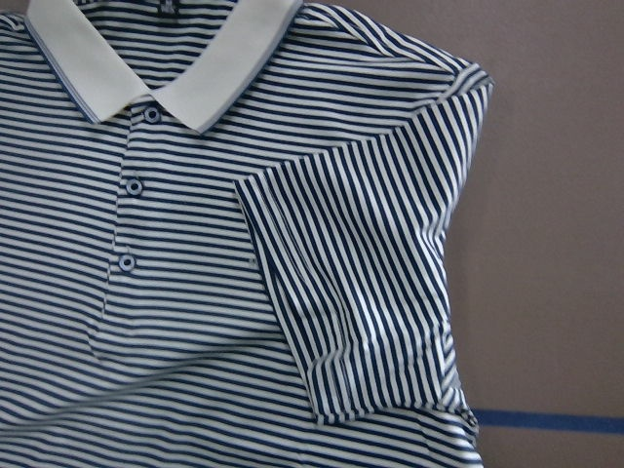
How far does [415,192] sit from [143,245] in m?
0.17

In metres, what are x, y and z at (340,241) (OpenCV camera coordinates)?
(0.017, 0.005, 0.279)

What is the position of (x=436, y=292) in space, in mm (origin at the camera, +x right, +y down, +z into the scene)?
(72, 35, 264)

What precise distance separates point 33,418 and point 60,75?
225 mm

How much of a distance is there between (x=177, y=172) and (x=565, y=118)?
24.7 cm

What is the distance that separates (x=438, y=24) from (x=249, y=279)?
0.20m

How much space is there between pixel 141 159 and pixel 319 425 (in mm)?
201

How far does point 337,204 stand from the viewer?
278 mm

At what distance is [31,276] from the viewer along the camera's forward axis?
0.29m

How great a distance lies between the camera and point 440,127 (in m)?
0.27

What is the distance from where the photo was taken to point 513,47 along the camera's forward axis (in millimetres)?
285

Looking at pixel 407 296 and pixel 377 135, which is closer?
pixel 407 296

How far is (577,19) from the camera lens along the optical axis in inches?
11.09

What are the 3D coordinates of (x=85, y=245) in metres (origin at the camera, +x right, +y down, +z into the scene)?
(-0.148, 0.008, 0.293)

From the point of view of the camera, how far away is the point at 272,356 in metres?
0.28

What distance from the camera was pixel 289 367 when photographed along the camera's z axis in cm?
27.5

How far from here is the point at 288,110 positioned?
295mm

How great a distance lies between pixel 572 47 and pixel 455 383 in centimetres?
21.9

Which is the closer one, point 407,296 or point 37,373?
point 407,296

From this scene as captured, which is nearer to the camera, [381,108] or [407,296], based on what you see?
[407,296]

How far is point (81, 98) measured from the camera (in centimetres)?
29.9
